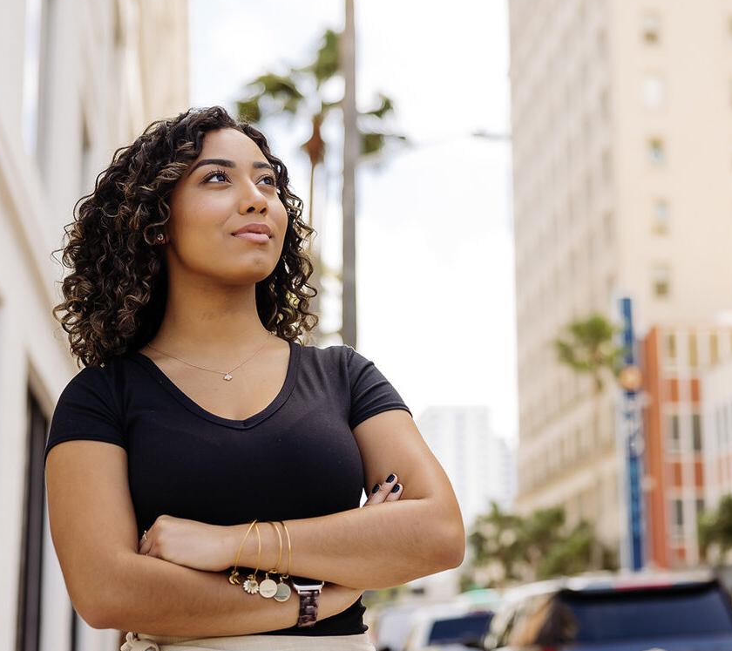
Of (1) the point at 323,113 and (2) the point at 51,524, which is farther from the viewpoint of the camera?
(1) the point at 323,113

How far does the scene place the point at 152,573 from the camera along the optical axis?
2.67 metres

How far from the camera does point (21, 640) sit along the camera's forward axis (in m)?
9.91

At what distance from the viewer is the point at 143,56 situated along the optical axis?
24383mm

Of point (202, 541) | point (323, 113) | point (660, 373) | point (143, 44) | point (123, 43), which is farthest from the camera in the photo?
point (660, 373)

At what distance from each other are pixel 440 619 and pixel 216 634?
1575 centimetres

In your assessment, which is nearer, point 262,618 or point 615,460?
point 262,618

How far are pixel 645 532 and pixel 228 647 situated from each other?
72.7 m

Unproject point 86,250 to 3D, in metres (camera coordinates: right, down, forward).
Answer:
(-0.62, -0.17, 3.15)

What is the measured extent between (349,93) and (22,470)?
8.32 metres

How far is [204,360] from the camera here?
9.82 ft

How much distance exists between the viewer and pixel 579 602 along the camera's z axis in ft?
33.4

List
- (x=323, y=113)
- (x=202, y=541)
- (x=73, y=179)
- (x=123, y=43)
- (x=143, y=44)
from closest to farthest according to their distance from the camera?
(x=202, y=541) → (x=73, y=179) → (x=123, y=43) → (x=143, y=44) → (x=323, y=113)

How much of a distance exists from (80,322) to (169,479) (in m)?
0.53

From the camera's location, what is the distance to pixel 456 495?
304 centimetres

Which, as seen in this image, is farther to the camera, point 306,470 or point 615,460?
point 615,460

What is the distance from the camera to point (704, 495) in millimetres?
71821

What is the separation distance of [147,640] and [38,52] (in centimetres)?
917

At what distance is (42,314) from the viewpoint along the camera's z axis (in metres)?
10.3

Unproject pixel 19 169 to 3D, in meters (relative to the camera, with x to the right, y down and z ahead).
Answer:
(-2.01, -0.91, 8.25)

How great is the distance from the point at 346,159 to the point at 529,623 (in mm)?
7017

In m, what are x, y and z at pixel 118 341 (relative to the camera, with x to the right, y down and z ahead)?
(-0.53, 0.03, 3.02)

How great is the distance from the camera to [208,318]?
3059 mm
